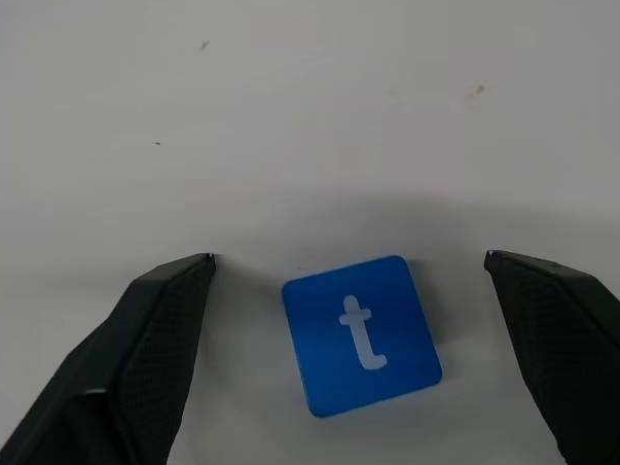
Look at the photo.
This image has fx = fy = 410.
**From the camera, how far is the spot at (254, 245)? Tell me briefly.**
That's 10.6 cm.

**From the camera, how far is the spot at (146, 277)? Tell me briefly.**
That's 7.9 cm.

**From the camera, how far is the spot at (301, 379)? Tell me briefly.**
That's 9.0 cm.

**From the camera, how far is the spot at (543, 412)? Tell me briefly.**
That's 8.0 cm.

**From the camera, how far is the spot at (310, 259)? Tell me briefly.**
That's 10.6 cm.

**From the camera, how far is the spot at (173, 291)? Tell me briefly.**
That's 7.6 cm.

**In this picture, how far from the camera is the spot at (222, 364)? Tell me briefly.**
9.7 cm.

